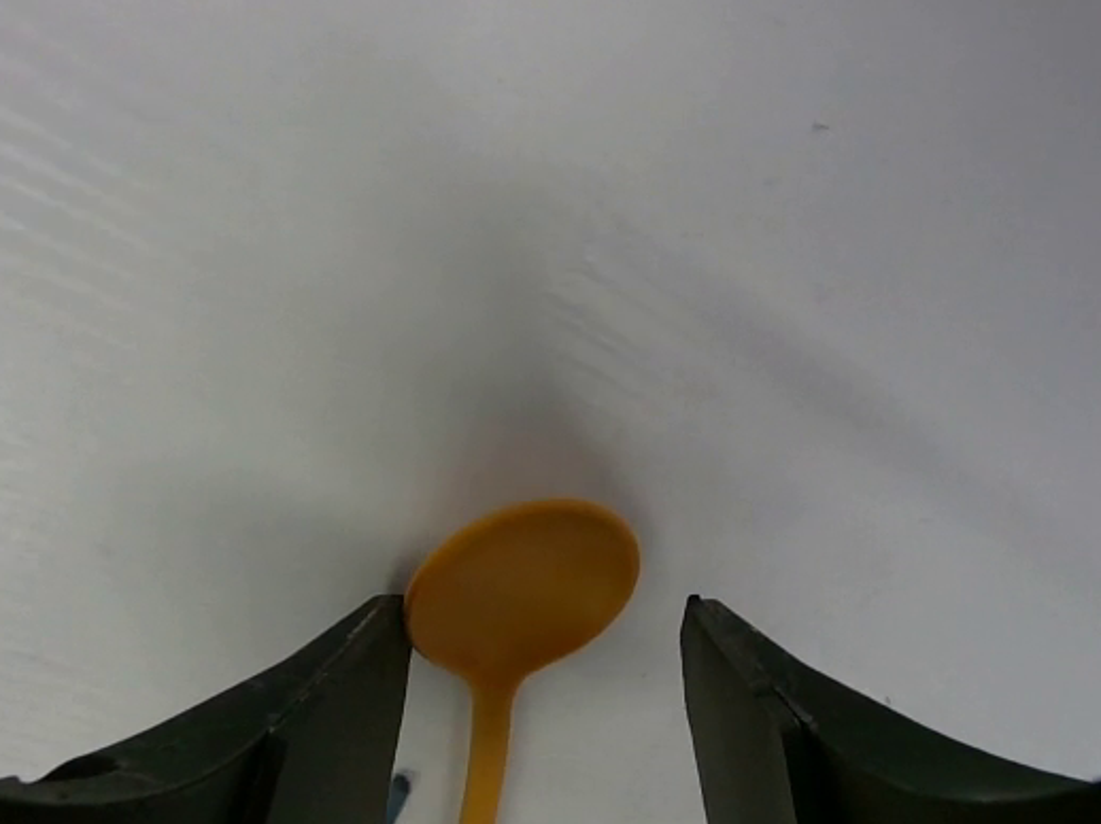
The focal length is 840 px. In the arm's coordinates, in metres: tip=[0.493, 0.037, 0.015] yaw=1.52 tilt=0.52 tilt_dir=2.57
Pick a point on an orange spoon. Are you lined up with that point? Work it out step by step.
Orange spoon: at (528, 585)
Spot straight below the gripper: (537, 606)
Offset right in the image ≈ -0.002 m
Offset up in the image ≈ 0.005 m
Image right, in the arm's axes = (cos(yaw), sin(yaw)) = (cos(1.52), sin(1.52)) = (0.051, 0.999)
Image up, in the arm's axes = (-sin(yaw), cos(yaw)) = (-0.999, 0.051)
Move = offset right * image right + offset up * image up = -0.002 * (0.051, 0.999) + 0.005 * (-0.999, 0.051) = (-0.005, -0.002) m
Target = tip + move = (0.493, 0.037) + (-0.005, -0.002) = (0.488, 0.035) m
Length of the move = sqrt((-0.005)^2 + (-0.002)^2) = 0.005 m
Lined up (within 0.02 m)? 0.005 < 0.02, so yes
